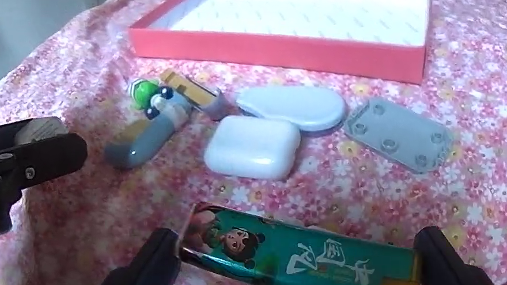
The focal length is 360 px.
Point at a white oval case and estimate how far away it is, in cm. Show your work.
Position in the image: (293, 104)
Opposite edges: (238, 107), (348, 110)
Size in pixels = √((348 − 238)² + (110 − 107)²) = 110 px
Real size ≈ 7.6 cm
Distance from the camera = focal length × real size / size in pixels = 360 × 7.6 / 110 = 24.9 cm
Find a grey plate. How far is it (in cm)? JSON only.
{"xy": [398, 135], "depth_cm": 22.2}
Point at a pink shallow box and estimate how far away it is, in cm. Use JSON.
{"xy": [274, 49], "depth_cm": 27.3}
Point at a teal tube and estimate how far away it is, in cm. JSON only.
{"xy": [298, 255], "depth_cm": 10.5}
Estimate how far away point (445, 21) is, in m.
0.33
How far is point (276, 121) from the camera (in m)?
0.22
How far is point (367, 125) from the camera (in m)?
0.23
